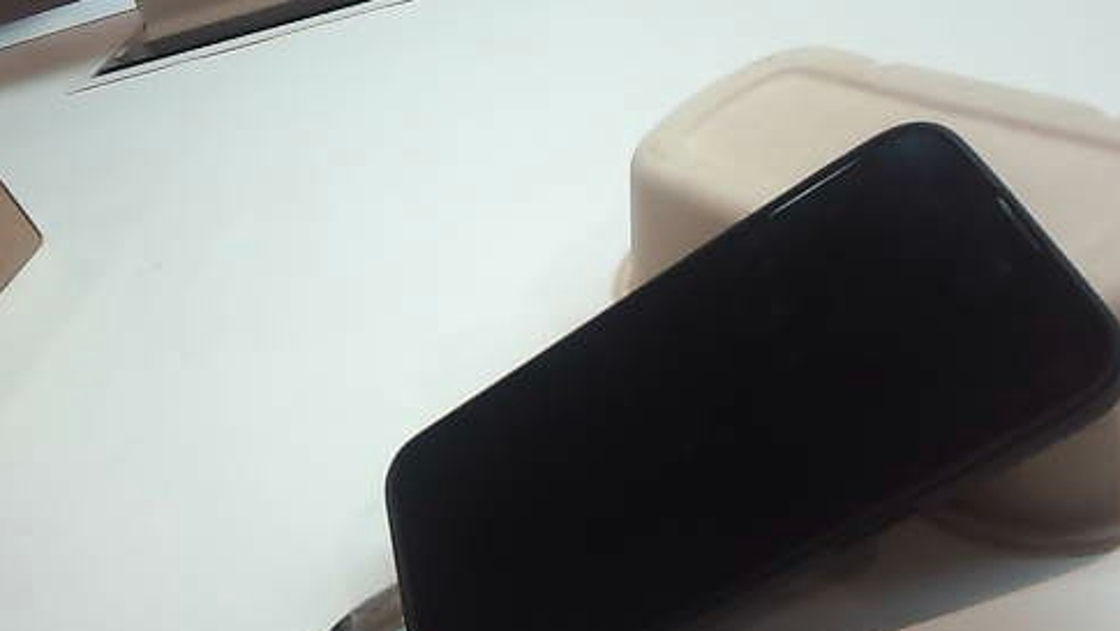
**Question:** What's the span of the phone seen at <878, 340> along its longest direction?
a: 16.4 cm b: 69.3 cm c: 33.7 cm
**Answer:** a: 16.4 cm

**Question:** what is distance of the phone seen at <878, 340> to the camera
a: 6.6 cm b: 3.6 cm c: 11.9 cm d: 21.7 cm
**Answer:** d: 21.7 cm

